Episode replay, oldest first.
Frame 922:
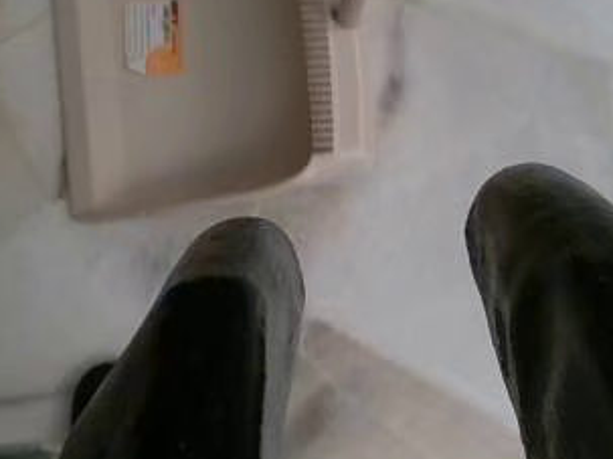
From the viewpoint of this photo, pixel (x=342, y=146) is 581 mm away.
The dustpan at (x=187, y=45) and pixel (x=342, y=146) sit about 165 mm from each other.
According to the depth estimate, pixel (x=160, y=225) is 653 mm from the camera.
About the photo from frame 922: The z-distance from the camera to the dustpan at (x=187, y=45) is 648 mm.
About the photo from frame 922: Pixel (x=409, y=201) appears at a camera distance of 678 mm.
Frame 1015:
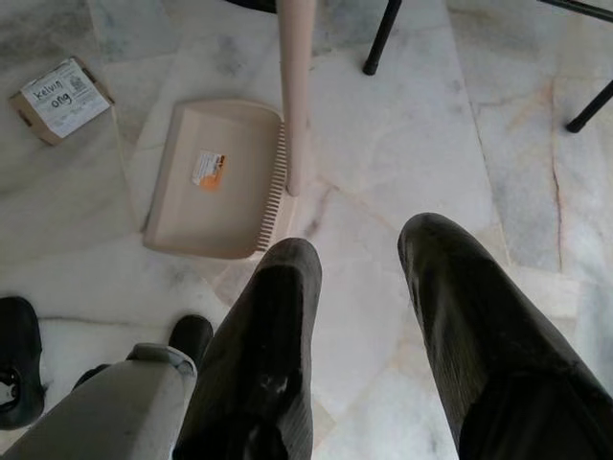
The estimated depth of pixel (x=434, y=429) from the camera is 659 mm.
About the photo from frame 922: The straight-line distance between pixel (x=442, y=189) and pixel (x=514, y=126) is 85 mm.
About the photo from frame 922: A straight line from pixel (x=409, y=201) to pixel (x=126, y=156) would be 233 mm long.
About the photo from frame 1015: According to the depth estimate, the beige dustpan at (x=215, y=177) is 643 mm from the camera.
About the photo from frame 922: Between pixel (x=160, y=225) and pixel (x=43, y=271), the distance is 99 mm.
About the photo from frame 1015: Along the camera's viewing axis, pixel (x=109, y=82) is 656 mm out.
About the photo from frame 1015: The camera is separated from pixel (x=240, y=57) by 679 mm.
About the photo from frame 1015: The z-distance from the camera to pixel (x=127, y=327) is 625 mm.
